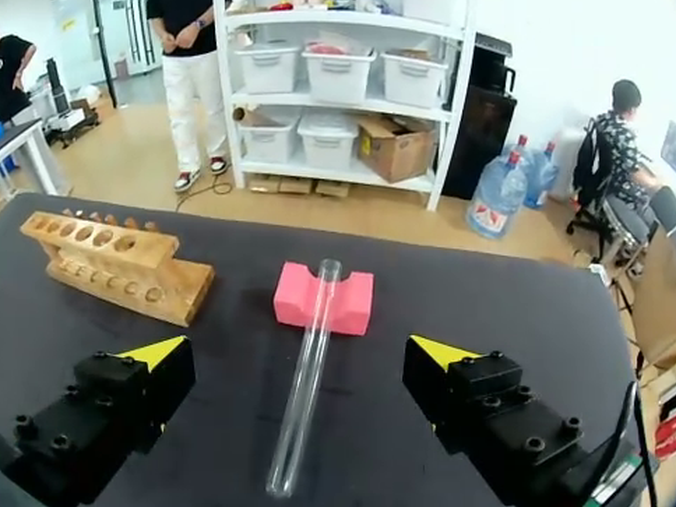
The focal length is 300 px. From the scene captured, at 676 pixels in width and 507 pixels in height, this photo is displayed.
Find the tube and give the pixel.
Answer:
[306,380]

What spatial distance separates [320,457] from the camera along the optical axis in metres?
0.180

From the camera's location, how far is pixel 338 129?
1.411 metres

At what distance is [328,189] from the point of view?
1.630 meters

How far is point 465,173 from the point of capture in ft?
5.254

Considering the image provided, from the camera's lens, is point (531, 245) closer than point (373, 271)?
No

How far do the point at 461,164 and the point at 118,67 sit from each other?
16.245ft

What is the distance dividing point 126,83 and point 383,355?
524.6cm

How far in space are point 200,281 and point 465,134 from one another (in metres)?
1.587

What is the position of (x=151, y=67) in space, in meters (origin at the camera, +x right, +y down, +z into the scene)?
(-2.807, -2.863, 3.195)

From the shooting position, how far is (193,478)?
0.151 metres

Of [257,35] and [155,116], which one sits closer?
[257,35]

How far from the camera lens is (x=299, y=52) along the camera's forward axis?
1135mm

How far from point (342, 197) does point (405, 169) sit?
0.391 m

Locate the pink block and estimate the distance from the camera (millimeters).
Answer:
(347, 302), 237 millimeters

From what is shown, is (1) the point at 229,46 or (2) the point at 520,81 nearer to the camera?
(1) the point at 229,46

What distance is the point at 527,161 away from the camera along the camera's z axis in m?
1.490

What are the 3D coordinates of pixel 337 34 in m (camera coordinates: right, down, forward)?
(0.020, -0.878, 0.949)

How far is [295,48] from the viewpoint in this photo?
1.096m
